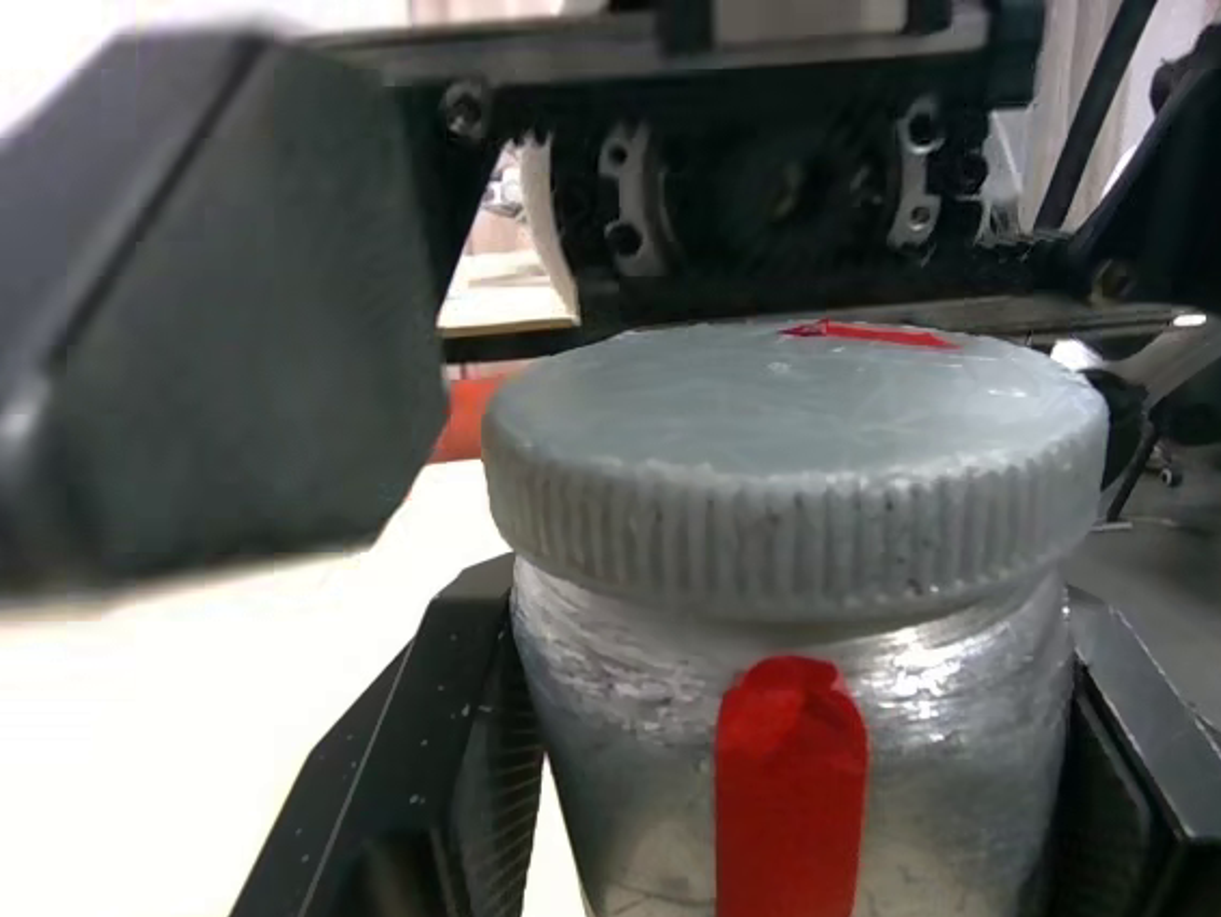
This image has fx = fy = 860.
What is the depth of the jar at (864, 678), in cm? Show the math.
True span ≈ 4.2 cm
Edges: (529, 678), (1071, 678)
Span in pixels = 1071 - 529 = 542 px
Distance = focal length * true span / span in pixels = 860 * 4.2 / 542 = 6.7 cm
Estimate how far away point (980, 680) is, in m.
0.060
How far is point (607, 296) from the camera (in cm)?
10.9
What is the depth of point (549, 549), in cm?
6.0
